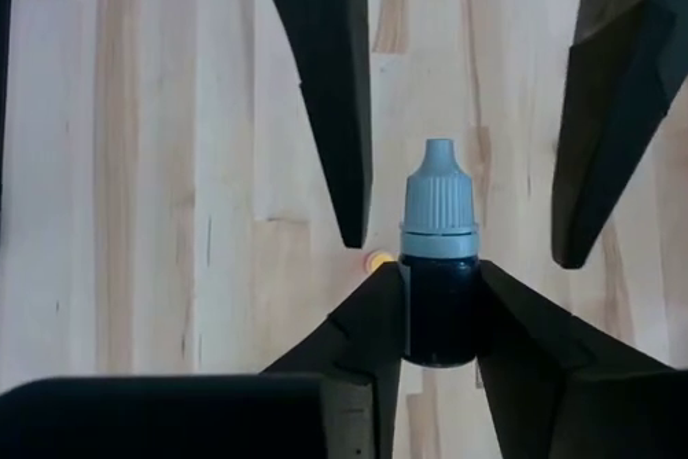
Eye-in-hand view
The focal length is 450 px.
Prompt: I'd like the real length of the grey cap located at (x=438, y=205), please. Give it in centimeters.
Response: Approximately 2.6 centimeters.

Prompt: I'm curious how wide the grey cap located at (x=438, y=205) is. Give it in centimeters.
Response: 1.4 centimeters

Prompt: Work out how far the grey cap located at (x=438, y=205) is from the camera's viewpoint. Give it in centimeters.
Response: Estimated at 9.3 centimeters.

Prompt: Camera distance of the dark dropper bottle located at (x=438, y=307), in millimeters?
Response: I'd say 92 millimeters.

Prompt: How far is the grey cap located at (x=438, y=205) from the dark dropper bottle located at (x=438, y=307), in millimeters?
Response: I get 21 millimeters.

